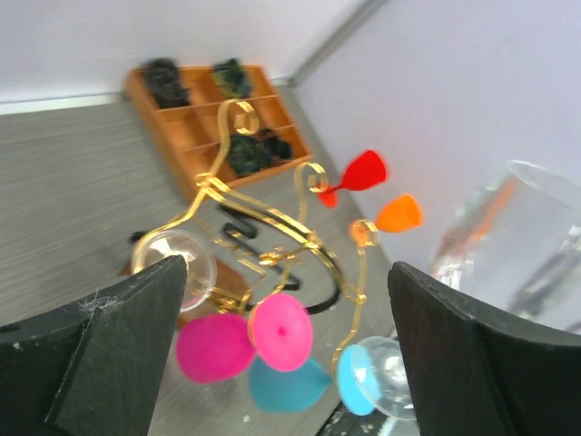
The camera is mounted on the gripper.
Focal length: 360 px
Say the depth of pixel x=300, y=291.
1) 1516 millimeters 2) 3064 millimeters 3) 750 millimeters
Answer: 3)
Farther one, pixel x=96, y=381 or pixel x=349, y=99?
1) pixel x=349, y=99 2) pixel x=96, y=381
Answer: 1)
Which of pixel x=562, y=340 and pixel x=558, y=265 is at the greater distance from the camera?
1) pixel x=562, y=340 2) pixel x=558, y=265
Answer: 2)
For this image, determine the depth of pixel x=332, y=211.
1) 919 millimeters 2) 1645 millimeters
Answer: 1)
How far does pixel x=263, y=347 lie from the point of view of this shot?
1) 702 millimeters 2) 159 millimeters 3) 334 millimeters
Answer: 3)
